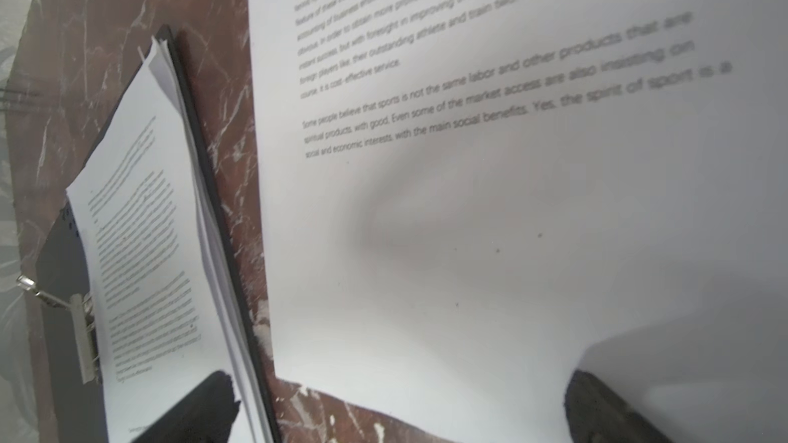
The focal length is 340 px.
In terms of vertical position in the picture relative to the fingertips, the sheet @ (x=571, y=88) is further up.
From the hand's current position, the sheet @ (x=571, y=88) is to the right.
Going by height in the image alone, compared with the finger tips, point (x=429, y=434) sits lower.
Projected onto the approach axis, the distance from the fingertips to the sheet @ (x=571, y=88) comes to 33 mm.
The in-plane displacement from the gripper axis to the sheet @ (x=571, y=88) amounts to 49 mm right and 70 mm up.
